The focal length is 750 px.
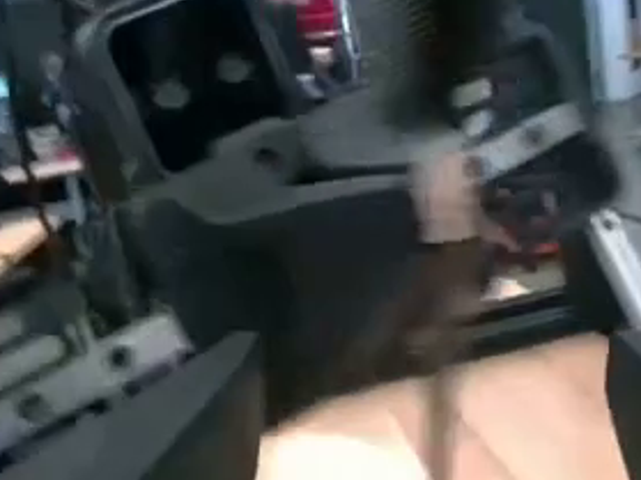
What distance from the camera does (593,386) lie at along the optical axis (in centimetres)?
51.9

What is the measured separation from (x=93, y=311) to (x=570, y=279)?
51.4 centimetres

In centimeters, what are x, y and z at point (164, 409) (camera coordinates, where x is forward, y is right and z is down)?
(8.0, -1.6, 1.8)

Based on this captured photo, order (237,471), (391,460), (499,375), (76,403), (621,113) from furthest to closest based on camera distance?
(621,113) → (499,375) → (391,460) → (76,403) → (237,471)

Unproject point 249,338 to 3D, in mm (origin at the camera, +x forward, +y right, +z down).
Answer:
(103, -9, 14)

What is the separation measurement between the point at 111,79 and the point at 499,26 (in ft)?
0.33

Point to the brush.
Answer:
(439,212)

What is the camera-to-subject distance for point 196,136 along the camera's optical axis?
0.20 metres

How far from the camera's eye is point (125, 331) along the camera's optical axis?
0.17 m

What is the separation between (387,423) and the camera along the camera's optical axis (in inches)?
20.57

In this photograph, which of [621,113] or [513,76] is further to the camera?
[621,113]

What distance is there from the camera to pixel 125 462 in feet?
0.22

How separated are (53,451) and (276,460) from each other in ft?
1.47

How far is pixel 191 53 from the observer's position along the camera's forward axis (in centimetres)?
20.2

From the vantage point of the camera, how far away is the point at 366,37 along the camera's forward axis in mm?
187

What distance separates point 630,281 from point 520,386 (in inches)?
4.78

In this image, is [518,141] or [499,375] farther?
[499,375]

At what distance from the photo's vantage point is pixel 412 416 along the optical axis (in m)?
0.53
